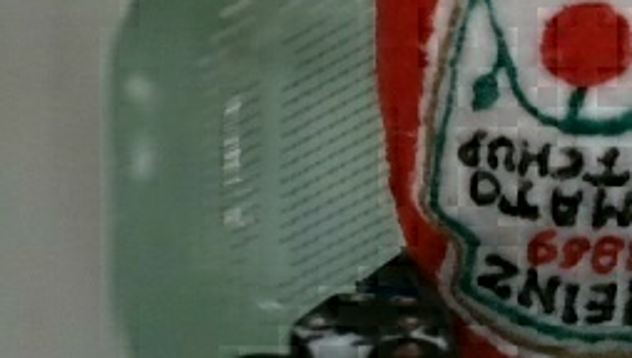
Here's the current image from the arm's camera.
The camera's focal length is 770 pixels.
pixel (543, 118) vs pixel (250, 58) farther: Pixel (250, 58).
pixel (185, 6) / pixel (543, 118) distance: 0.26 m.
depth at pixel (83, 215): 0.39 m.
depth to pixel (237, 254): 0.39 m.
